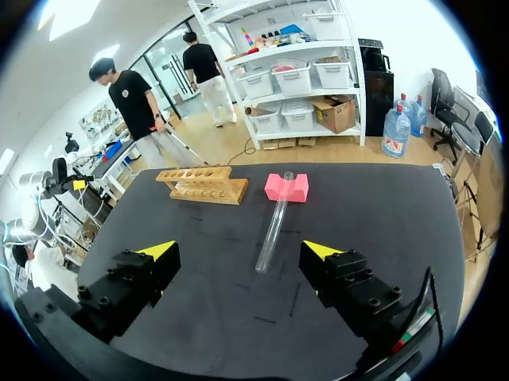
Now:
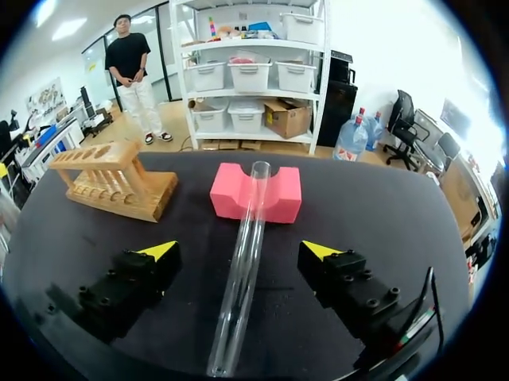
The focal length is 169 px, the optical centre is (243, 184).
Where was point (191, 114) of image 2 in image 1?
[249, 119]
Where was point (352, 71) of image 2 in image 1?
[386, 57]
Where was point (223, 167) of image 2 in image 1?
[270, 176]
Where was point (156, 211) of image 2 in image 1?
[239, 199]
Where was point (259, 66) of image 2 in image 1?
[299, 71]
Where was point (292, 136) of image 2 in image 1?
[342, 130]
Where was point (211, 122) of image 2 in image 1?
[268, 125]
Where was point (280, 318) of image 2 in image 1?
[291, 245]
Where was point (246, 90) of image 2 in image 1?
[293, 93]
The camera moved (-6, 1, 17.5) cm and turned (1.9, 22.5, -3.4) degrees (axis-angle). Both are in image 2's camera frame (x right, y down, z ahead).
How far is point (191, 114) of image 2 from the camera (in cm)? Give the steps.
Same point in image 1: (249, 119)
Lens distortion: too large to triangulate
Depth by eye ≈ 135.9 cm
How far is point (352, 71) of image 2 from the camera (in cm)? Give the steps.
Same point in image 1: (386, 57)
Lens distortion: too large to triangulate
Depth by eye ≈ 107.2 cm
